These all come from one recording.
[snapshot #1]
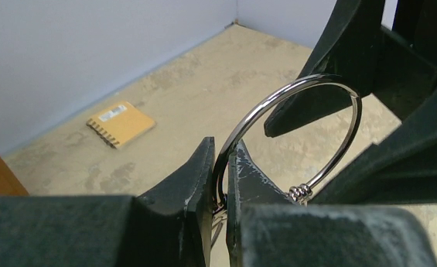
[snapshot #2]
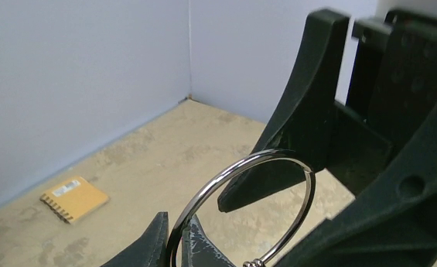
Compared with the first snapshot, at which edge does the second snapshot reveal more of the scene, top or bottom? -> Top
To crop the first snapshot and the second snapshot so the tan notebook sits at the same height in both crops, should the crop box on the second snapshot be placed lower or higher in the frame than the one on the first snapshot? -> Lower
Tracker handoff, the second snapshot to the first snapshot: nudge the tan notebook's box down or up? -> Up
